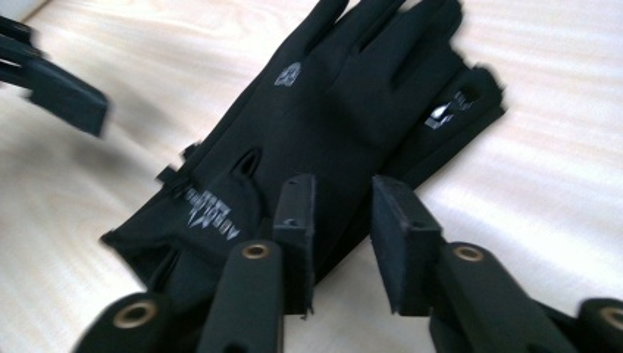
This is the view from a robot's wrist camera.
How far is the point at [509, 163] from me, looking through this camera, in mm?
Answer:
142
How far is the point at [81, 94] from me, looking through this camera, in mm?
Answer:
160
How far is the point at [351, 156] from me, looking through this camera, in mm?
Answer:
127
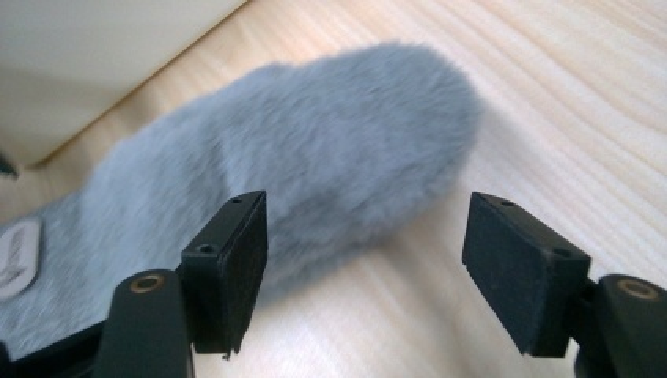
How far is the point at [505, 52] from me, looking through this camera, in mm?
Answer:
182
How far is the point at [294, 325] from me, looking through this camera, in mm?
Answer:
167
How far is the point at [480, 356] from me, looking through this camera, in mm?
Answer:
143
